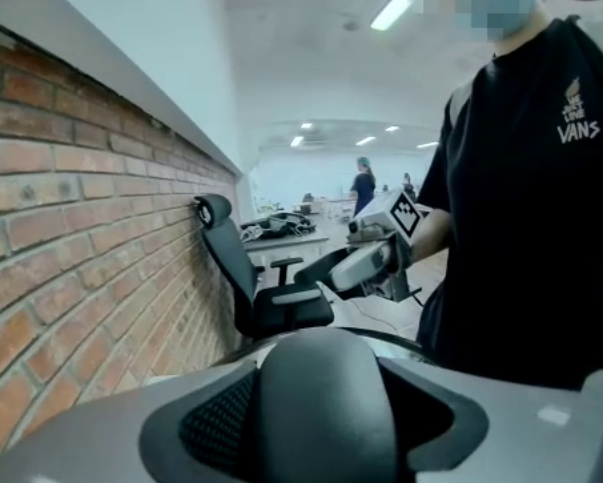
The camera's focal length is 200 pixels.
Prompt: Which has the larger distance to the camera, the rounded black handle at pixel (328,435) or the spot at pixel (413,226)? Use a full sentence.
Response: Between the rounded black handle at pixel (328,435) and the spot at pixel (413,226), the more distant from the lens is the spot at pixel (413,226).

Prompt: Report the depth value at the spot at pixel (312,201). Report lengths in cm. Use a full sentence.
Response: From where the picture was taken, the spot at pixel (312,201) is about 578cm away.

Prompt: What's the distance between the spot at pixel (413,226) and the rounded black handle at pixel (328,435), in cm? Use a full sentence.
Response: Measured point to point, the spot at pixel (413,226) and the rounded black handle at pixel (328,435) are 27cm apart.

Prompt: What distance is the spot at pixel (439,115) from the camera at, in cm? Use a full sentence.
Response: Looking through the camera, the spot at pixel (439,115) is about 270cm away.

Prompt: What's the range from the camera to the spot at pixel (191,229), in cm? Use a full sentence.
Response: The spot at pixel (191,229) has a depth from the camera of 90cm.

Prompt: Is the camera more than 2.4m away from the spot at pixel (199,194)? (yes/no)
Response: No.

